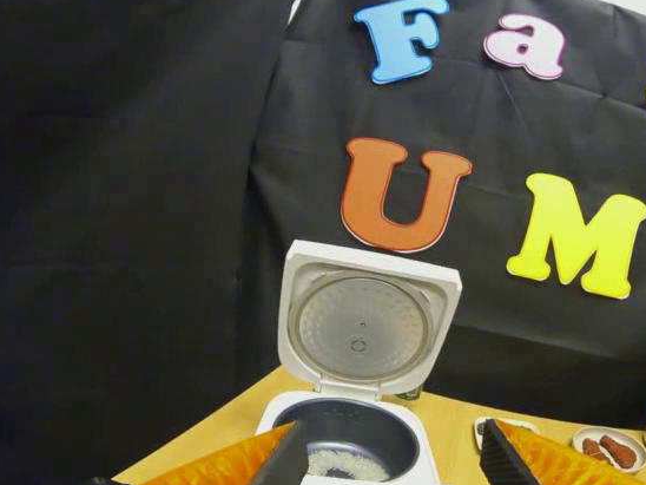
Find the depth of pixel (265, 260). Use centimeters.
97.1
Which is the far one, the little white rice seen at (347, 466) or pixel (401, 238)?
pixel (401, 238)
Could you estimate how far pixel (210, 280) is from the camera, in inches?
35.2
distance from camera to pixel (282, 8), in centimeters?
86.4
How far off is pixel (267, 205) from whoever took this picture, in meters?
0.950
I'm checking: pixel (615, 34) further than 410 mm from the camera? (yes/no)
Yes.
